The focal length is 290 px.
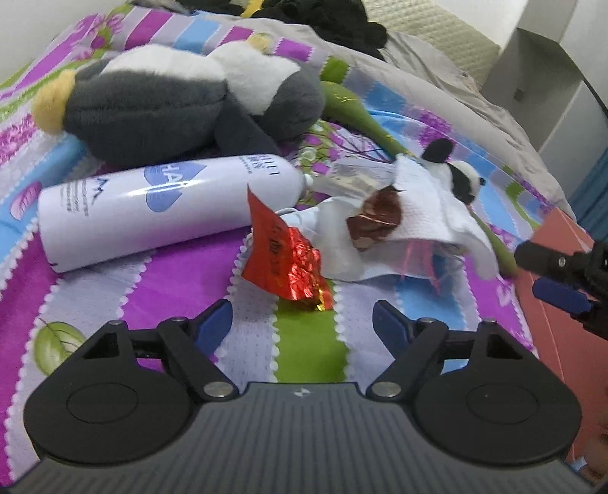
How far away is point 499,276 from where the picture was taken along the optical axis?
1.018ft

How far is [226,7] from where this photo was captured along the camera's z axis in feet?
3.72

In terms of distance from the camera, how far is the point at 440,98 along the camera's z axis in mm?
527

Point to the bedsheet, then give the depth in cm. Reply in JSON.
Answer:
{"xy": [182, 288], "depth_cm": 17.8}

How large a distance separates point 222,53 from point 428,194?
9.97 inches

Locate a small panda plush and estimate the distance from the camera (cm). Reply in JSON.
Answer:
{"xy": [460, 175], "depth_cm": 29.8}

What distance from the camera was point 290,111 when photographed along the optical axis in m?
0.27

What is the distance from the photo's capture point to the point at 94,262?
152 mm

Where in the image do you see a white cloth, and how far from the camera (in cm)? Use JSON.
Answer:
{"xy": [425, 216], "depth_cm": 22.6}

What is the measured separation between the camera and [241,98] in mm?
245

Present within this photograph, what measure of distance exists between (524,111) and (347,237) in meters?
2.25

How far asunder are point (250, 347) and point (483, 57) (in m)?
2.14

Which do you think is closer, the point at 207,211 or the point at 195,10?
the point at 207,211

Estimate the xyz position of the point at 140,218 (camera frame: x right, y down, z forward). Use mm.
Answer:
(-103, -13, 159)

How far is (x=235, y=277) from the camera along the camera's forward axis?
20.2 centimetres

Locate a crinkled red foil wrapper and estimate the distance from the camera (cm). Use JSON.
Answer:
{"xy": [285, 258], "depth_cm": 17.7}

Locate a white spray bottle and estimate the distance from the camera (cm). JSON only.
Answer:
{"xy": [163, 212], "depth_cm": 16.8}

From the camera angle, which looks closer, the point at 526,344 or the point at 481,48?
the point at 526,344

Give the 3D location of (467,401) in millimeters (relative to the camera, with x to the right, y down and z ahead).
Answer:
(37, 36, 48)

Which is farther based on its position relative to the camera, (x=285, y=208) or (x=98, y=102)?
(x=285, y=208)

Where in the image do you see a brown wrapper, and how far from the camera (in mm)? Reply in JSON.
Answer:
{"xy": [376, 220], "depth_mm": 218}

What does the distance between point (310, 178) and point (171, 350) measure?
0.22 metres

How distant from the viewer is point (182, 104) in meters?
0.20
